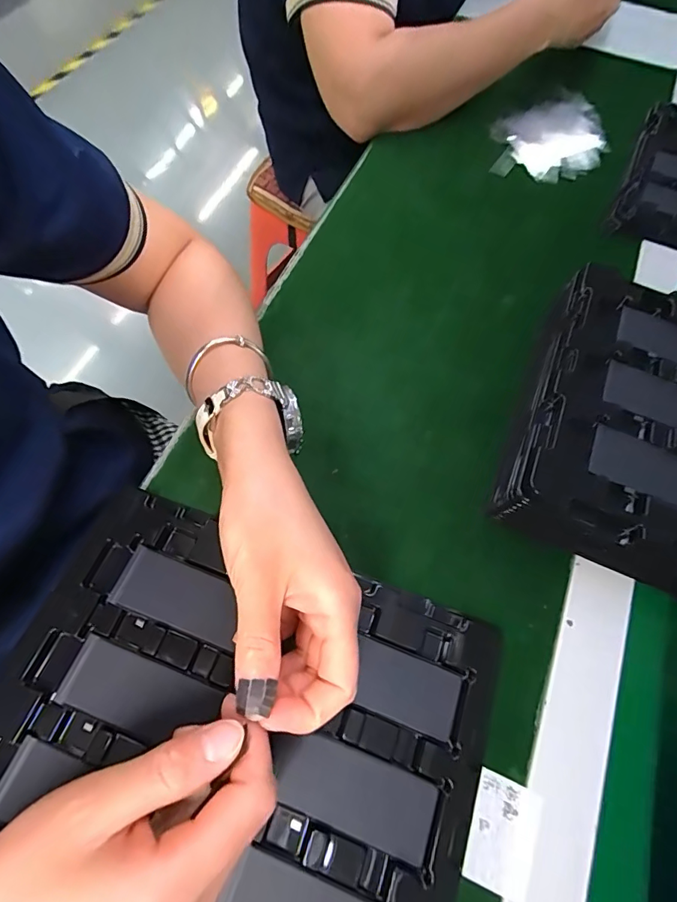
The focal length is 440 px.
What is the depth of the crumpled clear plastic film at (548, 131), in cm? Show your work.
Edges: (490, 137), (605, 137)
Real size ≈ 13.2 cm
Size in the image = 605 − 490 = 115 px
Distance = focal length × real size / size in the image = 440 × 13.2 / 115 = 50.5 cm
